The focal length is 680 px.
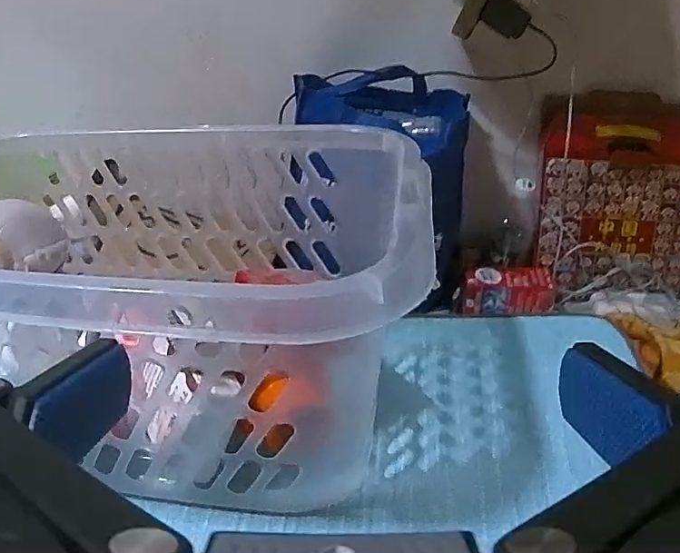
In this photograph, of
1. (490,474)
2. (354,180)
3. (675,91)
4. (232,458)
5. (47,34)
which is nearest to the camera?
(232,458)

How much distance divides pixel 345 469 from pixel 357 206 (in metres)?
0.156

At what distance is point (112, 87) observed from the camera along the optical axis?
41.69 inches

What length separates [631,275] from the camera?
1.018 metres

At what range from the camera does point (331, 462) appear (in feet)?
0.912

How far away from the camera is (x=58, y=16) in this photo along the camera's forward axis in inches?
39.97

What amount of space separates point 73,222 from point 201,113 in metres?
0.692

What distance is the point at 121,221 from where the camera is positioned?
403 millimetres

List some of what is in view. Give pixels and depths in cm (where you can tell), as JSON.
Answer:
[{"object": "red box", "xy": [624, 189], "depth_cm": 94.9}, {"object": "basket", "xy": [138, 307], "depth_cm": 21.9}, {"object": "blue bag", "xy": [394, 118]}]

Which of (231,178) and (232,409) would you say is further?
(231,178)

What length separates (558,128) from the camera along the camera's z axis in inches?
37.21

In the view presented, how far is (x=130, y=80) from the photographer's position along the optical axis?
104.9 cm

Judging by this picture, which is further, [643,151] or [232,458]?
[643,151]

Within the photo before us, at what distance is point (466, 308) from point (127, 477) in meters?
0.787

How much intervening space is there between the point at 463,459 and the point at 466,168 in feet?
2.498

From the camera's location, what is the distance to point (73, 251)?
38.4 cm

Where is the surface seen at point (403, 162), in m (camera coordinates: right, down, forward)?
(0.031, -0.056, 0.327)

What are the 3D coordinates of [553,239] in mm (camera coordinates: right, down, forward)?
(329, -53, 1012)
